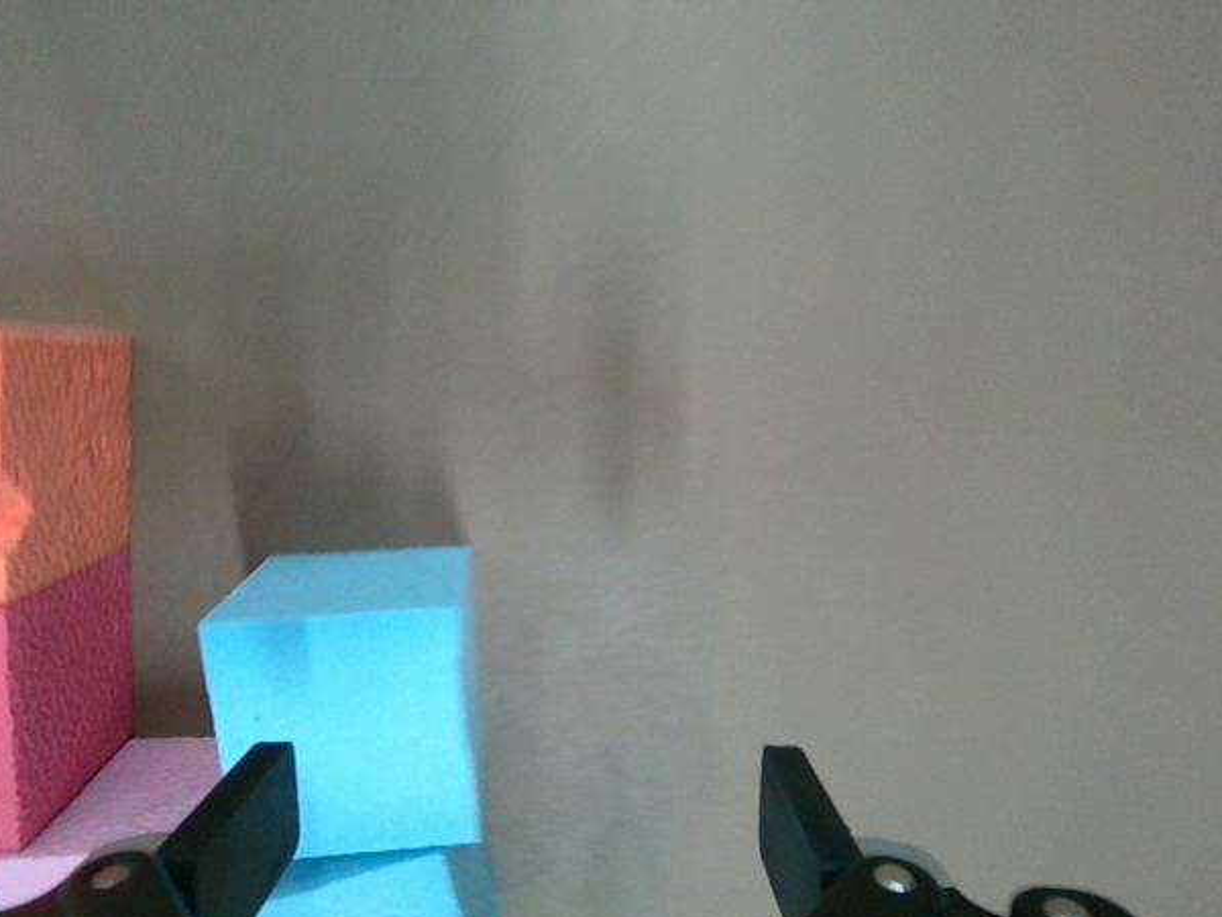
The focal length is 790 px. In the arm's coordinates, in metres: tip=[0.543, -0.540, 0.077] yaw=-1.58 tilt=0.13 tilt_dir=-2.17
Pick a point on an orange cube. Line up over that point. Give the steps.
Orange cube: at (23, 459)
Spot straight below the gripper: (516, 654)
Error right in the picture ≈ -0.110 m
Error up in the picture ≈ 0.070 m
Picture right, in the arm's axes = (cos(yaw), sin(yaw)) = (cos(-1.58), sin(-1.58)) = (-0.009, -1.000)
Picture up, in the arm's axes = (-sin(yaw), cos(yaw)) = (1.000, -0.009)
Move = error right × picture right + error up × picture up = -0.110 × (-0.009, -1.000) + 0.070 × (1.000, -0.009) = (0.071, 0.109) m
Target = tip + move = (0.543, -0.540) + (0.071, 0.109) = (0.614, -0.431) m
Distance to move = √(0.071² + 0.109²) = 0.130 m
Lined up to begin with (within 0.02 m)? 0.130 ≥ 0.02, so no
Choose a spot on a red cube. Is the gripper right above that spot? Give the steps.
Red cube: at (13, 704)
Spot straight below the gripper: (516, 654)
Error right in the picture ≈ -0.113 m
Error up in the picture ≈ 0.016 m (measured parallel to the ground, though from here the point appears below the landing spot)
Picture right, in the arm's axes = (cos(yaw), sin(yaw)) = (cos(-1.58), sin(-1.58)) = (-0.009, -1.000)
Picture up, in the arm's axes = (-sin(yaw), cos(yaw)) = (1.000, -0.009)
Move = error right × picture right + error up × picture up = -0.113 × (-0.009, -1.000) + 0.016 × (1.000, -0.009) = (0.017, 0.113) m
Target = tip + move = (0.543, -0.540) + (0.017, 0.113) = (0.560, -0.427) m
Distance to move = √(0.017² + 0.113²) = 0.114 m
Lined up (within 0.02 m)? 0.114 ≥ 0.02, so no
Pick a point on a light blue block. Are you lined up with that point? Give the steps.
Light blue block: at (351, 695)
Spot straight below the gripper: (516, 654)
Error right in the picture ≈ -0.036 m
Error up in the picture ≈ 0.023 m (measured parallel to the ground, though from here the point appears below the landing spot)
Picture right, in the arm's axes = (cos(yaw), sin(yaw)) = (cos(-1.58), sin(-1.58)) = (-0.009, -1.000)
Picture up, in the arm's axes = (-sin(yaw), cos(yaw)) = (1.000, -0.009)
Move = error right × picture right + error up × picture up = -0.036 × (-0.009, -1.000) + 0.023 × (1.000, -0.009) = (0.023, 0.036) m
Target = tip + move = (0.543, -0.540) + (0.023, 0.036) = (0.566, -0.504) m
Distance to move = √(0.023² + 0.036²) = 0.043 m
Lined up (within 0.02 m)? 0.043 ≥ 0.02, so no
